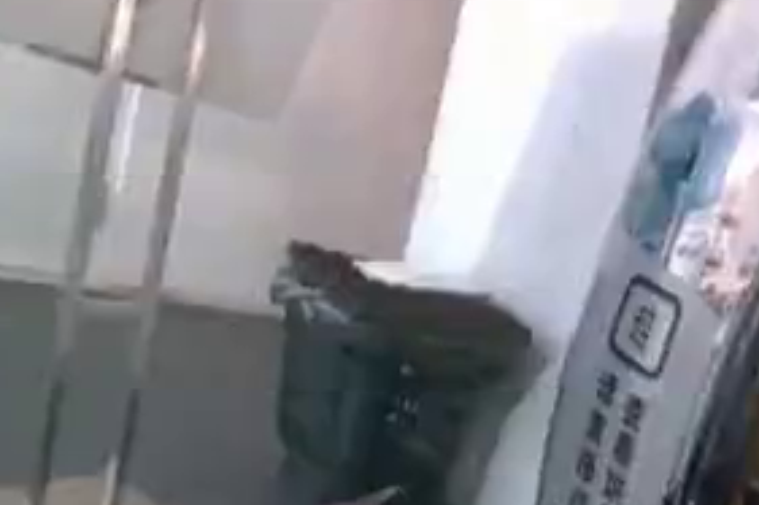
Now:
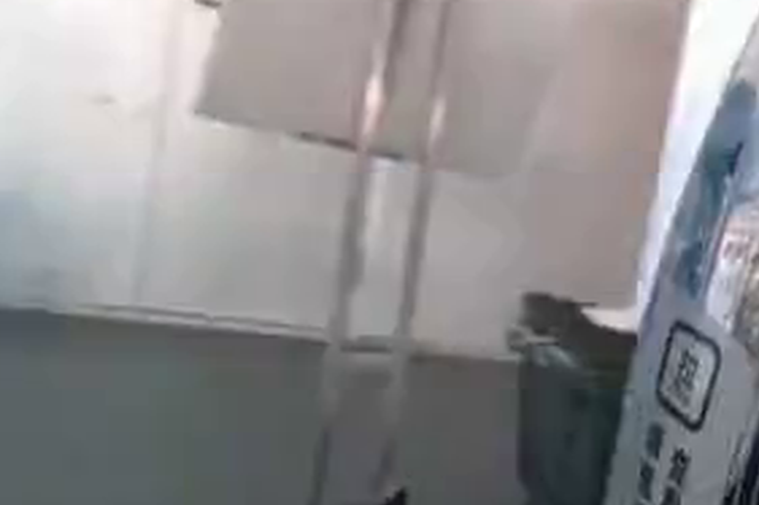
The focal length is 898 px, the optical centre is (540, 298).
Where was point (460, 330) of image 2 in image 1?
[216, 279]
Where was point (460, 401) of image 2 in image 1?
[215, 352]
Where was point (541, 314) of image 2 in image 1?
[308, 266]
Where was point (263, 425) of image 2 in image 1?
out of view
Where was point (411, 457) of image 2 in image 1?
[159, 414]
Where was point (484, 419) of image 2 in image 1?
[241, 373]
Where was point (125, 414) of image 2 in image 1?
out of view
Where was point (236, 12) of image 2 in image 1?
out of view
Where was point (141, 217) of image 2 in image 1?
out of view
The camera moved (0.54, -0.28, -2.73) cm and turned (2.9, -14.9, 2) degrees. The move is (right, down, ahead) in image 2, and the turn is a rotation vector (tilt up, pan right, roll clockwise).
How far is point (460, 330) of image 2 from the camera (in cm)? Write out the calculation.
Match in image 1: (216, 279)
Lens distortion: small
Without the rotation = (216, 279) rotated by (-2.9, 14.9, -2) degrees = (463, 331)
Shift in x = 463 − 460 = 3 px, too small to triangulate
Depth ≈ 333.5 cm
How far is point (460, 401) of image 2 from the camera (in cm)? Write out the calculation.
Match in image 1: (215, 352)
Lens distortion: small
Without the rotation = (215, 352) rotated by (-2.9, 14.9, -2) degrees = (463, 401)
Shift in x = 463 − 460 = 3 px, too small to triangulate
Depth ≈ 278.3 cm
